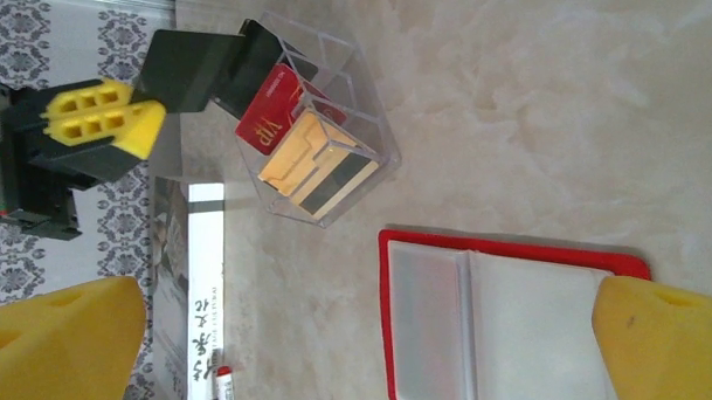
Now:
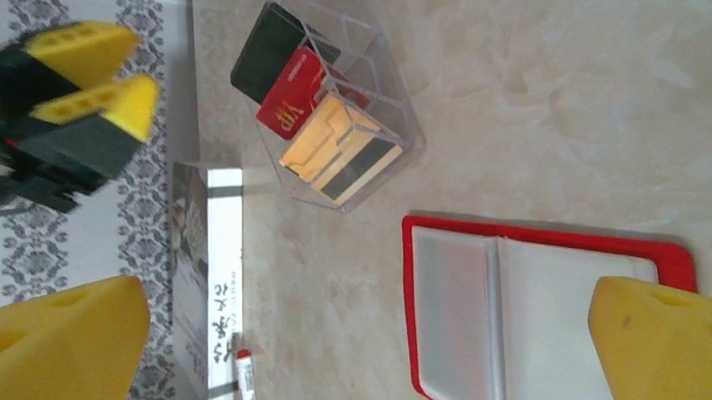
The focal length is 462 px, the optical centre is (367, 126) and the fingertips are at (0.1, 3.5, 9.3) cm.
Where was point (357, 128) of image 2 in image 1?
[333, 143]
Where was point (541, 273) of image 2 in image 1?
[511, 285]
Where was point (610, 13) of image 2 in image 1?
[572, 34]
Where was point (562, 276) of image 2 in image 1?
[531, 288]
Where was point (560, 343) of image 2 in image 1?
[529, 354]
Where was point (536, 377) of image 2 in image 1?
[506, 389]
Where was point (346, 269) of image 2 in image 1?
[325, 283]
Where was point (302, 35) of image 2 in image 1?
[279, 52]
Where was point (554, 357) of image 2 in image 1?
[524, 369]
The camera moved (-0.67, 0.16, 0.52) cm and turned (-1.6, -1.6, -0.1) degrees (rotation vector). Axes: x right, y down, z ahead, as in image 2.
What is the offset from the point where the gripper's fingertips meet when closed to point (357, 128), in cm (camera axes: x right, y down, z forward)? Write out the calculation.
Same point in image 1: (333, 143)
Lens distortion: small
Corrected for the turn = (333, 143) rotated by (1.6, 1.6, 0.1) degrees = (346, 130)
Shift in x = 346 − 357 = -11 px
Pixels from centre = 346 − 367 = -21 px
Depth = (focal length × move right − pixels from centre × move ahead) ÷ shift = (462 × (-0.67) − (-21) × 0.52) ÷ (-11) = (-309.54 − (-10.92)) ÷ (-11) = -298.62 ÷ (-11) = 27.1 cm
Right of the camera = (x − centre x) × depth ÷ focal length = (357 − 367) × 27.1 ÷ 462 = -0.6 cm
Down from the camera = (y − centre y) × depth ÷ focal length = (128 − 126) × 27.1 ÷ 462 = 0.1 cm
Offset = (right, down, depth) − fingertips = (-0.6, 0.1, 27.1) − (0.1, 3.5, 9.3) = (-0.7, -3.4, 17.8) cm
Between the fingers? no
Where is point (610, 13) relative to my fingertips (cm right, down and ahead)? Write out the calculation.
Same point in image 1: (572, 34)
Lens distortion: small, but there's too little parallax to triangulate reliably
Depth by eye ≈ 18.7 cm
Right of the camera ≈ 10.0 cm
Down from the camera ≈ -4.6 cm
Offset = (right, down, depth) − fingertips = (10.0, -4.6, 18.7) − (0.1, 3.5, 9.3) = (9.9, -8.1, 9.4) cm
Between the fingers? no
